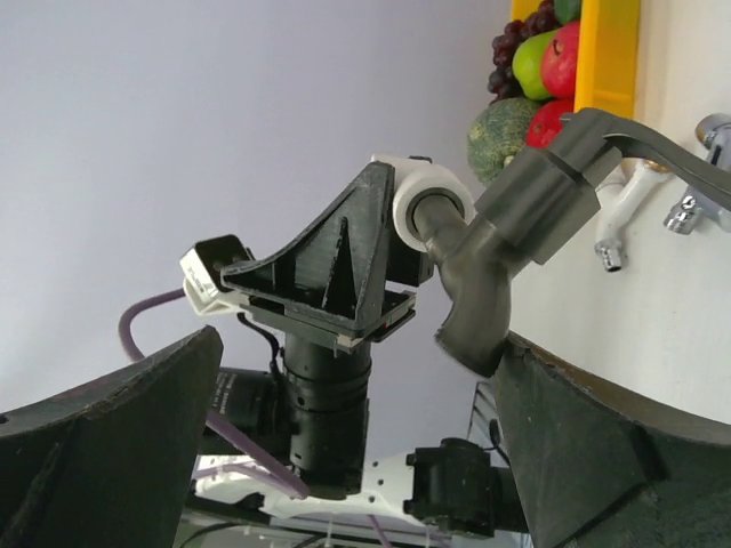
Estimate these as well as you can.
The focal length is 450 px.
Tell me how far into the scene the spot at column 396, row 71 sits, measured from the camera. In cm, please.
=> 74.8 cm
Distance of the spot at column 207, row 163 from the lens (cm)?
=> 74.1 cm
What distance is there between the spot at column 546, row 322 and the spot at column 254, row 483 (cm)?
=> 39.0 cm
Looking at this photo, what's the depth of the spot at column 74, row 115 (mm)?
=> 725 mm
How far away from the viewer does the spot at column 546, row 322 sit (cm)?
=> 56.2 cm
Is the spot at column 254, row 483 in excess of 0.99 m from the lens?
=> Nope
